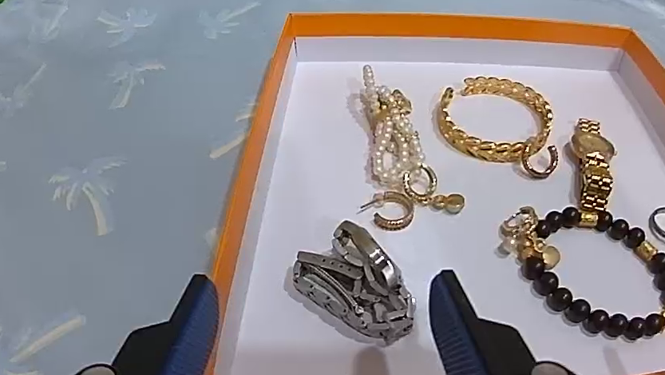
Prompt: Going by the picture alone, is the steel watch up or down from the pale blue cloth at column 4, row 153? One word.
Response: Down.

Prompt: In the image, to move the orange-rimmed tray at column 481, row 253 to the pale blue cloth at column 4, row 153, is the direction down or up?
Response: Up.

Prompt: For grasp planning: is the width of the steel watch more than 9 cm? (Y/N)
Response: N.

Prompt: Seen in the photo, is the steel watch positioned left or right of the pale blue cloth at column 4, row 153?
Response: Right.

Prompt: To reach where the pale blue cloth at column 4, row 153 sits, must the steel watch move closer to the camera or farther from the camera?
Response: Farther.

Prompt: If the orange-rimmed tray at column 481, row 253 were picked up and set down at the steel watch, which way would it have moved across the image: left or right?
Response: Left.

